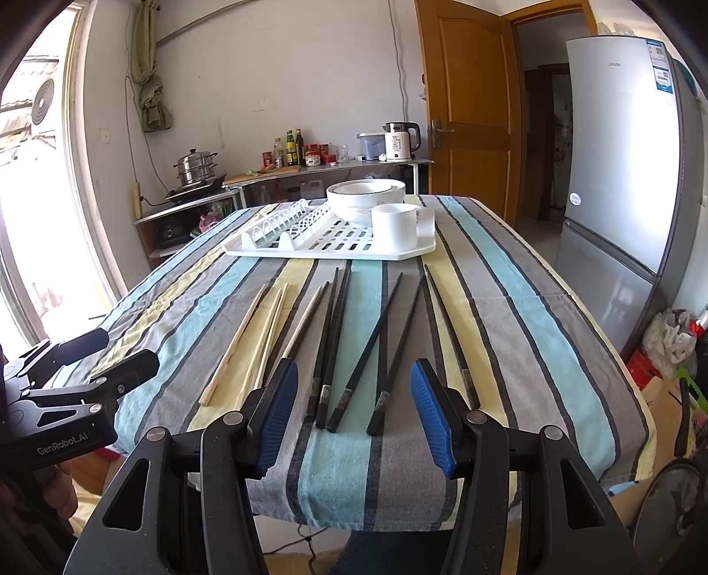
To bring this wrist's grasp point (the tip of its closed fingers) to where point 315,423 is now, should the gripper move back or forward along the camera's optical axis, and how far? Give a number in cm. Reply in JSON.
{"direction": "forward", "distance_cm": 5.5}

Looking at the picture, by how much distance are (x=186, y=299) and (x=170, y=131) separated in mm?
1921

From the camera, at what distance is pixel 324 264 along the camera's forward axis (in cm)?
40.8

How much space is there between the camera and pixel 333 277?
37.3 cm

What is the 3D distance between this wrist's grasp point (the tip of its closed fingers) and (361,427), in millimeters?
79

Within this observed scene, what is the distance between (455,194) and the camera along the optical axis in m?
1.64

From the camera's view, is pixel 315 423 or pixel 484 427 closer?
pixel 484 427

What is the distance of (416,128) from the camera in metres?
1.30

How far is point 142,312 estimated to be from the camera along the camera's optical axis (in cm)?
33.4

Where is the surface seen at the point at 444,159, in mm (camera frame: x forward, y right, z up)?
(1495, 581, 866)

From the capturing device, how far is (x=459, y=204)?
0.66 meters

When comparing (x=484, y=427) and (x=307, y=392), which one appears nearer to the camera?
(x=484, y=427)

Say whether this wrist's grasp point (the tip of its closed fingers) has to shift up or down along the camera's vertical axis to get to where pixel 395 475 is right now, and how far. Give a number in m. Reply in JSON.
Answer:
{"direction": "down", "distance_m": 0.079}

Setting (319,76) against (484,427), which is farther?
(319,76)

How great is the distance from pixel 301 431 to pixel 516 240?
0.48 metres

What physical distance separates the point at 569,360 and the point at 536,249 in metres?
2.37

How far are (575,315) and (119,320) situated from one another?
0.65 metres

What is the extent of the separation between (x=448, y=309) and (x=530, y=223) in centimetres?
310.7

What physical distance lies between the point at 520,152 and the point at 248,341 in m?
2.12

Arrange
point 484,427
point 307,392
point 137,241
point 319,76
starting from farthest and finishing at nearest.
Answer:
point 319,76, point 137,241, point 307,392, point 484,427

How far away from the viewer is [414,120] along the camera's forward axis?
1643mm

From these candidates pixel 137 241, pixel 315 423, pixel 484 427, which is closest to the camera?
pixel 484 427

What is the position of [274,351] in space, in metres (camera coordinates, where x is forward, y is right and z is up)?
(0.258, -0.077, -0.054)

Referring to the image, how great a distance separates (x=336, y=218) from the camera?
0.59m

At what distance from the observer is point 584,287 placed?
0.76m

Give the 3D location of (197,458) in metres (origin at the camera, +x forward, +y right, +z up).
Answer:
(0.062, -0.046, -0.049)

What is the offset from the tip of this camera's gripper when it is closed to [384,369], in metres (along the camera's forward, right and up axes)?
(0.101, 0.027, -0.026)
